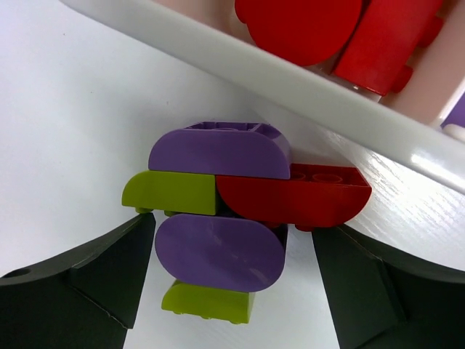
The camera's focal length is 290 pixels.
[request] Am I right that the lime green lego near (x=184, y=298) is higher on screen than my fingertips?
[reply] no
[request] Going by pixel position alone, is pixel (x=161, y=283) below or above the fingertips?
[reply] below
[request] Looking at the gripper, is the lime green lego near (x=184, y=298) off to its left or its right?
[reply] left
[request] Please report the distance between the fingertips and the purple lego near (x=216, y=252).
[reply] 29 millimetres
